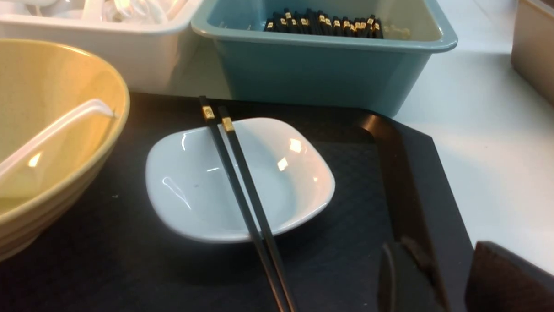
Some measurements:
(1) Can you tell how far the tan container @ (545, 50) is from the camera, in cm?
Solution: About 41.8 centimeters from the camera.
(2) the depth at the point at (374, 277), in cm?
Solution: Somewhere near 26.3 centimeters.
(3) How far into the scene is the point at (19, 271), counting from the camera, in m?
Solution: Close to 0.258 meters.
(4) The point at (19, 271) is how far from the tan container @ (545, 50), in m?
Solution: roughly 0.492 meters
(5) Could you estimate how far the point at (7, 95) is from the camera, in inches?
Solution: Somewhere near 12.5 inches.
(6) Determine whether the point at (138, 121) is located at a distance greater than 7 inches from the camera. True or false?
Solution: True.
